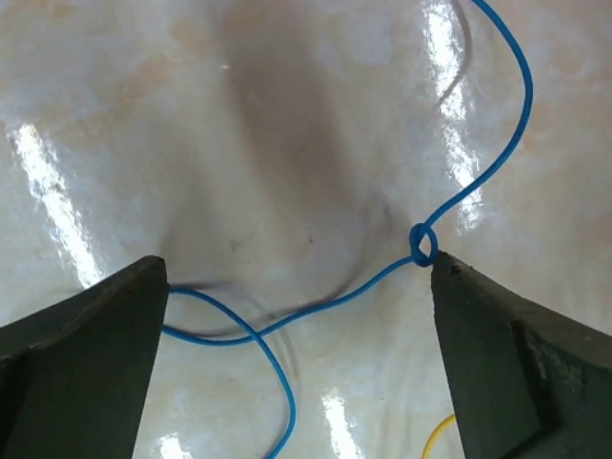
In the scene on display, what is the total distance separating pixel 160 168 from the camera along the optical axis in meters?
0.145

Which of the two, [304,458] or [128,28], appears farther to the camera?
[304,458]

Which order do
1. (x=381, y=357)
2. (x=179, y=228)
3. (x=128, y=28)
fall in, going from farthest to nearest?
(x=381, y=357), (x=179, y=228), (x=128, y=28)

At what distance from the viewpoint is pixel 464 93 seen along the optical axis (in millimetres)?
145

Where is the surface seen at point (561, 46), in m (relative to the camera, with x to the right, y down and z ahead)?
(0.074, -0.053, 0.143)

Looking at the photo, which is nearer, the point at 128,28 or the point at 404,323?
the point at 128,28

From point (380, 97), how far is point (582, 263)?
90 millimetres

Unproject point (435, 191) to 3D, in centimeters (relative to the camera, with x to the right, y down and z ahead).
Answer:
(4.0, -1.2, 15.5)

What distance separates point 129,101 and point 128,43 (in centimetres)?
1.6

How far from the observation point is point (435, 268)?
0.485ft

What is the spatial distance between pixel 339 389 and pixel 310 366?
0.56 inches

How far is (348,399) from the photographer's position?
0.588ft

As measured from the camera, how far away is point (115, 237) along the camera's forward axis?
15.1 centimetres

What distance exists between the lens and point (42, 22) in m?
0.128

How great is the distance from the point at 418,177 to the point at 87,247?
104mm

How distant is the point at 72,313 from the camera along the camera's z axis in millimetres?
98

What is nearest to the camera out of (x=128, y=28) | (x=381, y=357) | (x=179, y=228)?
(x=128, y=28)

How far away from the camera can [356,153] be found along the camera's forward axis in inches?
5.85

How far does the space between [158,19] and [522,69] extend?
104mm

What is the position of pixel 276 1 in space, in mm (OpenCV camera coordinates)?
(-8, -62, 132)

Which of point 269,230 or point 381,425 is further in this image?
point 381,425

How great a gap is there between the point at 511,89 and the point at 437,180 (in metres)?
0.034

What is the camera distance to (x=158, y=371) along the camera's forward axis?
0.168m
